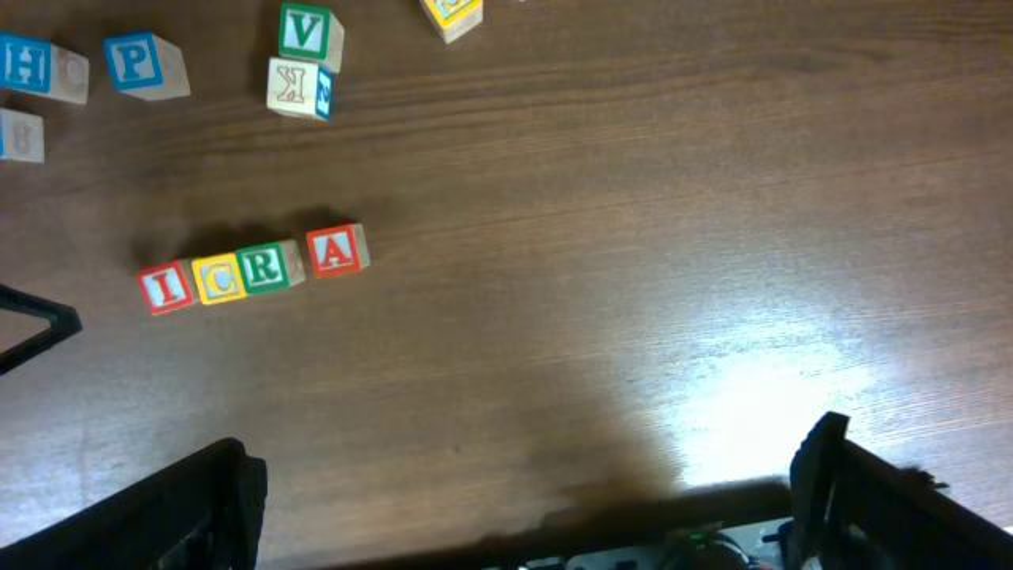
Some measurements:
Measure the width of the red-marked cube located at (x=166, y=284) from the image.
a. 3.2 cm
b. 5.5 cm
a. 3.2 cm

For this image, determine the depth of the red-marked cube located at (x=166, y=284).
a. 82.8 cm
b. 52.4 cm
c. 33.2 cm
c. 33.2 cm

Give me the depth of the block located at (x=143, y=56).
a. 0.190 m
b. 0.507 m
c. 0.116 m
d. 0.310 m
d. 0.310 m

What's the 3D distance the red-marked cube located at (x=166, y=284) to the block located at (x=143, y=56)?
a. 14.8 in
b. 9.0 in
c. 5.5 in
c. 5.5 in

